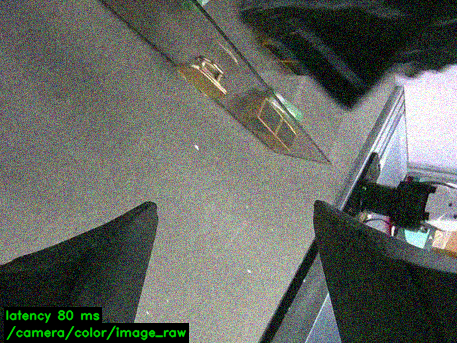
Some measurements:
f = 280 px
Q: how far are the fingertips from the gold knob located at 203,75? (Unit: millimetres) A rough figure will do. roughly 93 millimetres
